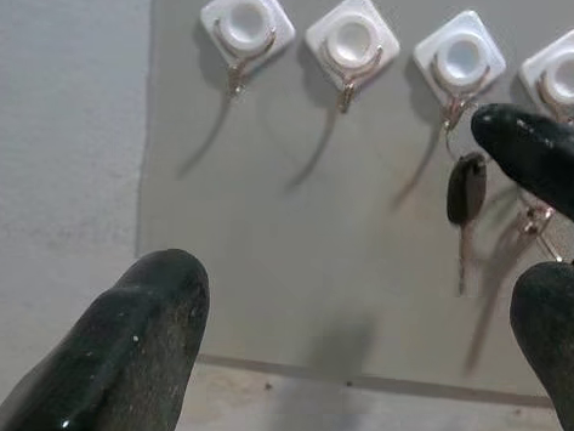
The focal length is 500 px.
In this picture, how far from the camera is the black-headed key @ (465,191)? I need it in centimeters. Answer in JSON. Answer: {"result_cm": 22.9}
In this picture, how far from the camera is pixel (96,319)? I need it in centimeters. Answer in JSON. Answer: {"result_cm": 7.2}
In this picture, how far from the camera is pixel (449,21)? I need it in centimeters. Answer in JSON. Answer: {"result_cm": 26.8}
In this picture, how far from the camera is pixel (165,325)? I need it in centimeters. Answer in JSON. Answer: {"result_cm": 7.7}
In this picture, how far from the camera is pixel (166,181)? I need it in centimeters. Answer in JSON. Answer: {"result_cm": 29.4}
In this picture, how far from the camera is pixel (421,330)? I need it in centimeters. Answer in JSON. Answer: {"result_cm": 30.0}
